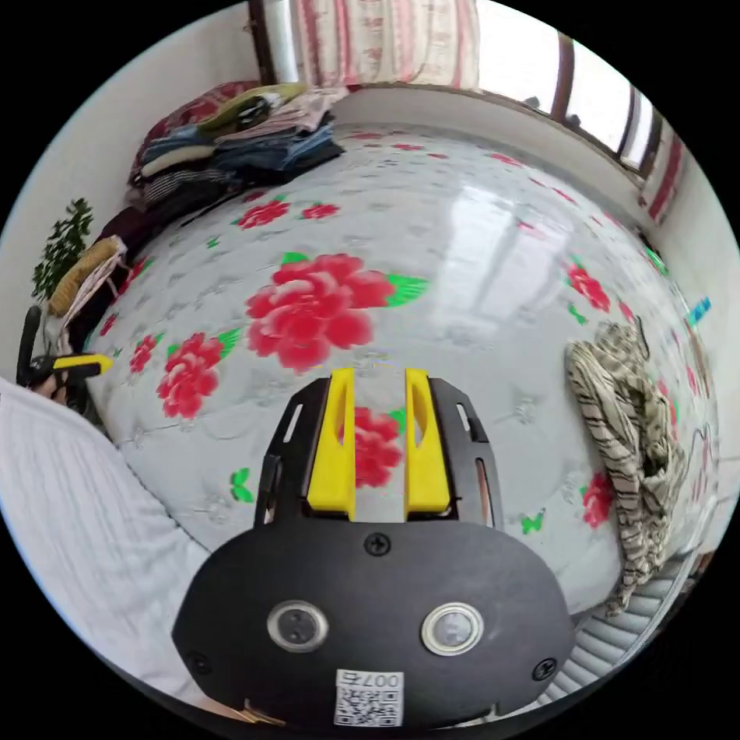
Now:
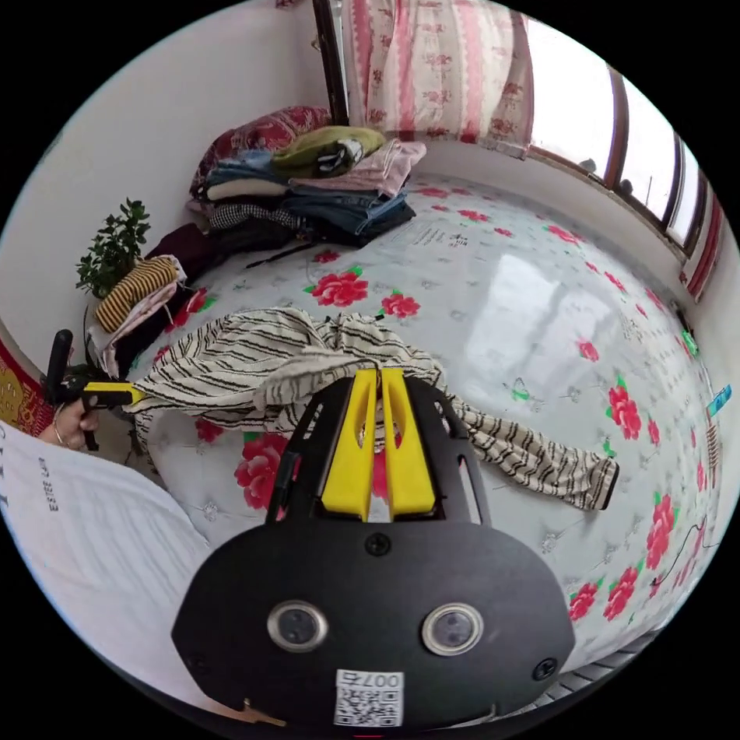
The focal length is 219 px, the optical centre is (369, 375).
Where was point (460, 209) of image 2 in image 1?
[393, 144]
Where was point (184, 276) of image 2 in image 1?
[124, 249]
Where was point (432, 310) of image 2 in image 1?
[353, 208]
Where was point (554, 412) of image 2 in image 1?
[501, 274]
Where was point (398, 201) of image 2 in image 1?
[323, 138]
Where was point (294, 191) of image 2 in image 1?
[221, 148]
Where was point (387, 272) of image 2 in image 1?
[310, 193]
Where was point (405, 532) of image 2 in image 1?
on the gripper
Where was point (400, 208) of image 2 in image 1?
[326, 145]
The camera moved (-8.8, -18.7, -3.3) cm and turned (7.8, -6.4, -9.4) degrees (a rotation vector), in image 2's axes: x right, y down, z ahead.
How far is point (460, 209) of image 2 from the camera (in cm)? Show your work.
Same point in image 1: (393, 144)
Lens distortion: too large to triangulate
Depth ≈ 100.3 cm
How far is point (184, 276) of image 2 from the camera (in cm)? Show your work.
Same point in image 1: (124, 249)
Lens distortion: too large to triangulate
Depth ≈ 64.2 cm
